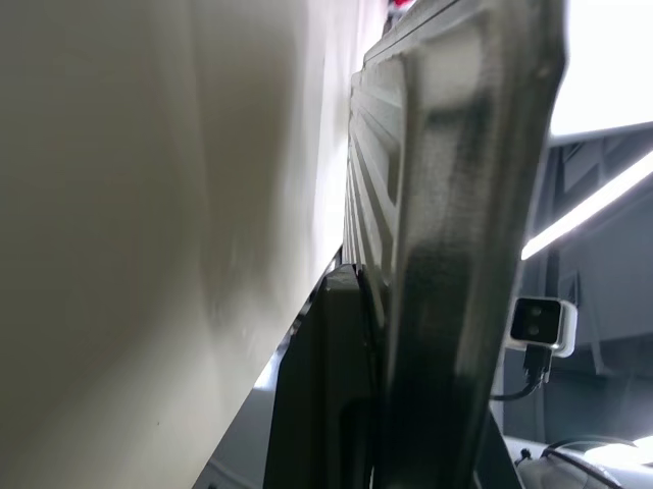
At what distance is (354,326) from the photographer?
67 mm

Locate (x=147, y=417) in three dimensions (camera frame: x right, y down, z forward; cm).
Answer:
(-4.2, 4.0, 9.3)

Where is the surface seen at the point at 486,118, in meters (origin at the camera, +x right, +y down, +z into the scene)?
(0.017, -0.014, 0.043)

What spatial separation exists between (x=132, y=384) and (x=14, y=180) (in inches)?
1.93

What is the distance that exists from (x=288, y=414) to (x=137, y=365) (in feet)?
0.139

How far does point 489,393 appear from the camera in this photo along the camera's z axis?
0.177 feet

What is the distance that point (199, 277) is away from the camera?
0.102 m

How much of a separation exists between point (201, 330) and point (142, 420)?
2.6cm

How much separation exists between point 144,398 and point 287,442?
4.8 centimetres

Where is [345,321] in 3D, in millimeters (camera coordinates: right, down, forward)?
(3, 13, 67)

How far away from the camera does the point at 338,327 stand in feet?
0.218

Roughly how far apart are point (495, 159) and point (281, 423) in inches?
1.86

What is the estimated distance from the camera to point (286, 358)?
66 mm

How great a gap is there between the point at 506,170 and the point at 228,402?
12.4cm

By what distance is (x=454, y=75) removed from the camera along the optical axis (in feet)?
0.151

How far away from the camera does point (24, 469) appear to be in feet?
0.220

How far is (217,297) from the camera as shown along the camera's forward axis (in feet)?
0.373

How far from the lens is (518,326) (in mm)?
334
